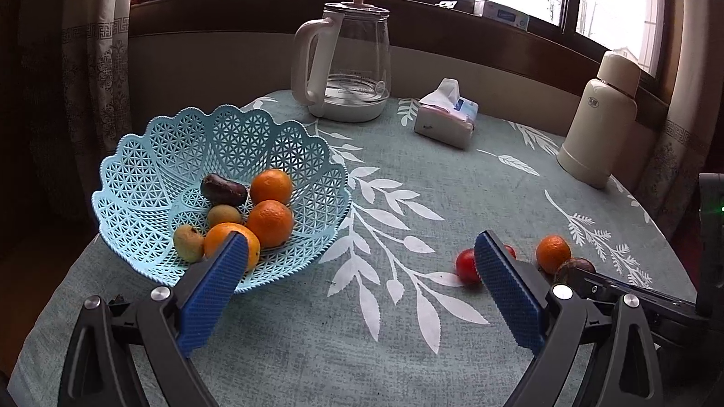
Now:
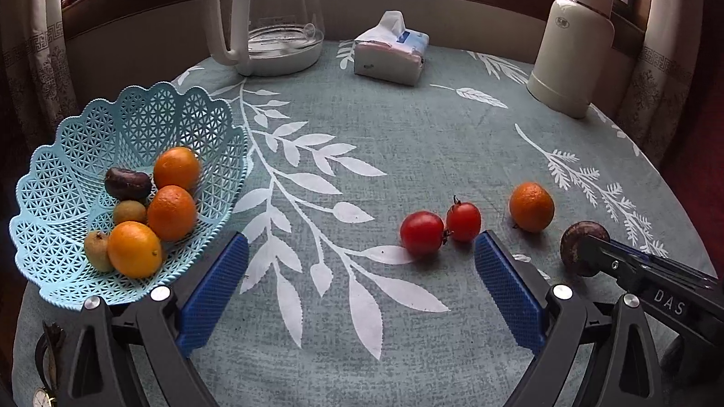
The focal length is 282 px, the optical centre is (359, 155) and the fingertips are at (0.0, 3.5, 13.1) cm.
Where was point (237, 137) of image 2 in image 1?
[335, 171]
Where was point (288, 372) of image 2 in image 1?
[368, 359]
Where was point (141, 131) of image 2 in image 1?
[231, 147]
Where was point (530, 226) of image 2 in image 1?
[551, 268]
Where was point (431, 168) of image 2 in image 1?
[478, 218]
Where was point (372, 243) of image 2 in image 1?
[433, 269]
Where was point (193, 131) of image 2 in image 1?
[285, 158]
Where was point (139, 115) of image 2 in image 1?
[231, 132]
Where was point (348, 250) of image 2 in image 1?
[416, 272]
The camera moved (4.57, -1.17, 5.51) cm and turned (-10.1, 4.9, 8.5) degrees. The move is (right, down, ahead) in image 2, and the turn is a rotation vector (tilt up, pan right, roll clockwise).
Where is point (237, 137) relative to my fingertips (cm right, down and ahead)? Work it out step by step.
Match in image 1: (335, 171)
Lens distortion: too large to triangulate
Depth ≈ 19.0 cm
Right of the camera ≈ -8.8 cm
Down from the camera ≈ -1.3 cm
Offset = (right, down, depth) - fingertips = (-8.8, -1.3, 19.0) - (0.0, 3.5, 13.1) = (-8.8, -4.8, 5.9) cm
Between the fingers? no
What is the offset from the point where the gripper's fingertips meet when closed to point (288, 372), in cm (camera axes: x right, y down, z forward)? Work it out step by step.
Match in image 1: (368, 359)
Lens distortion: too large to triangulate
Depth ≈ 11.1 cm
Right of the camera ≈ -3.7 cm
Down from the camera ≈ 11.3 cm
Offset = (right, down, depth) - fingertips = (-3.7, 11.3, 11.1) - (0.0, 3.5, 13.1) = (-3.7, 7.8, -2.0) cm
Between the fingers? no
